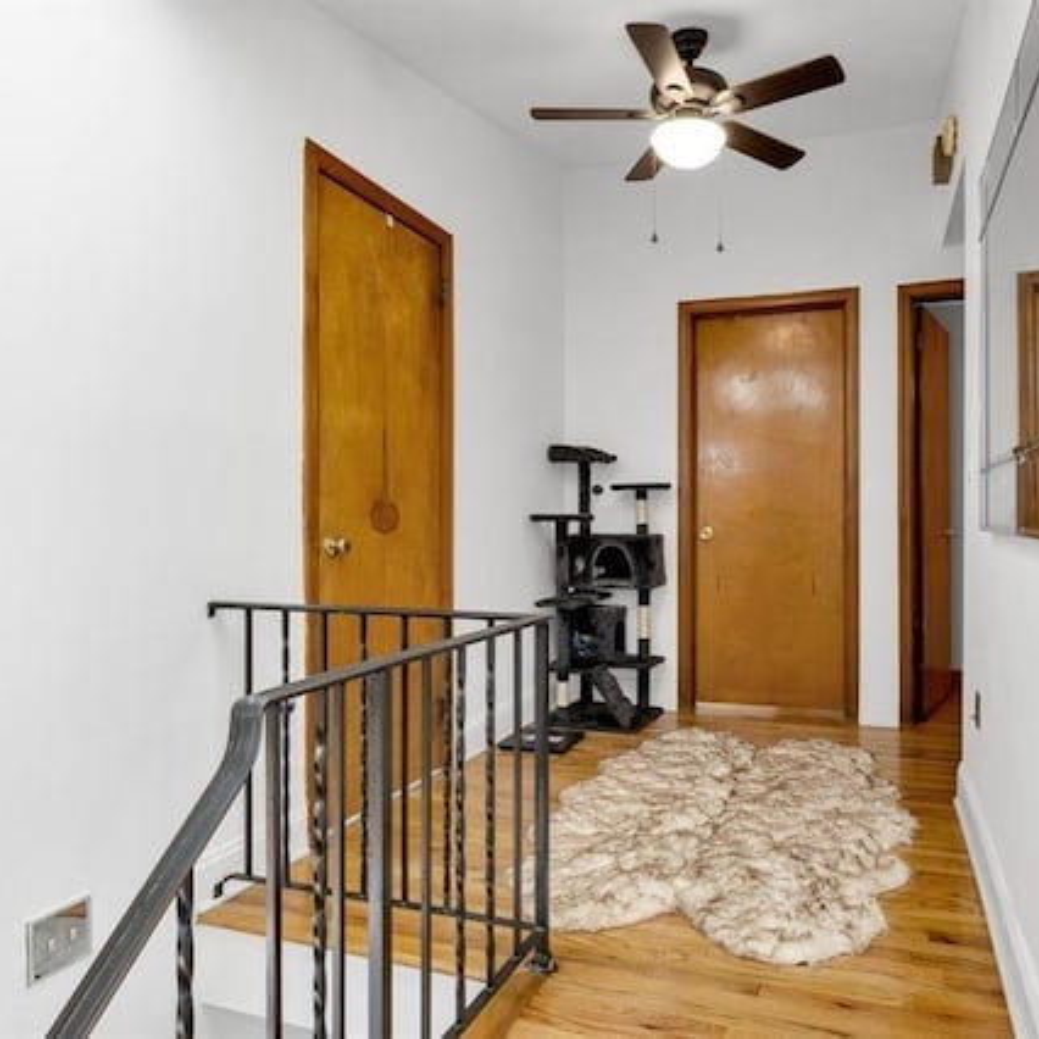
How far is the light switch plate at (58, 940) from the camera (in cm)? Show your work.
Endpoints: (90, 897), (28, 984)
True size: about 23.4 cm
Apparent size = sqrt((90 - 28)^2 + (984 - 897)^2) = 107 px
Focal length: about 890 px
Depth = focal length * true size / apparent size = 890 * 23.4 / 107 = 194.6 cm
